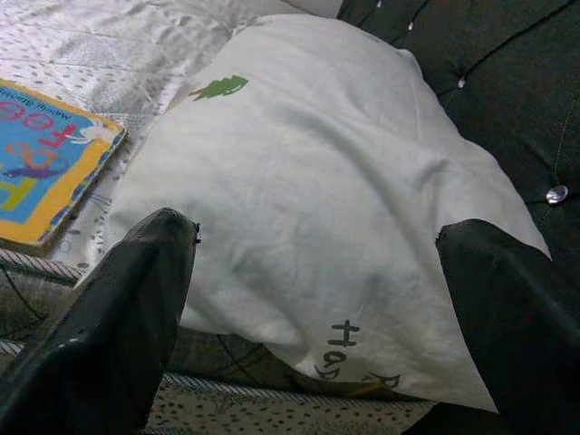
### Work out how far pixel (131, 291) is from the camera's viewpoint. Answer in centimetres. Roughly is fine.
around 6 cm

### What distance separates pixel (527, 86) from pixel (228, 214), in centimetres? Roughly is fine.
around 37 cm

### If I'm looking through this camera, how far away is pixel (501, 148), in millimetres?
around 417 mm

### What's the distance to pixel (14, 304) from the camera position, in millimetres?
around 261 mm

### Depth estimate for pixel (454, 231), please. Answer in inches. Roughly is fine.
around 4 in

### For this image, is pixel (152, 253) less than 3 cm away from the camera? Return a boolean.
false

